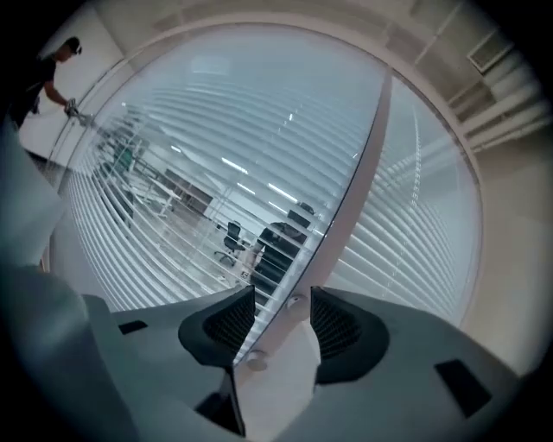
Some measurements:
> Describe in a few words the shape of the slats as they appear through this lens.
long, thin and curved
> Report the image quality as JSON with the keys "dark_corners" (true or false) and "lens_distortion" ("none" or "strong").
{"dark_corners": true, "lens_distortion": "strong"}
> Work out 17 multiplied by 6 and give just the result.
102
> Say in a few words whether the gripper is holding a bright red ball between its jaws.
No, it isn't.
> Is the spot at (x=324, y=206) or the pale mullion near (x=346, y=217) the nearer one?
Closer: the pale mullion near (x=346, y=217)
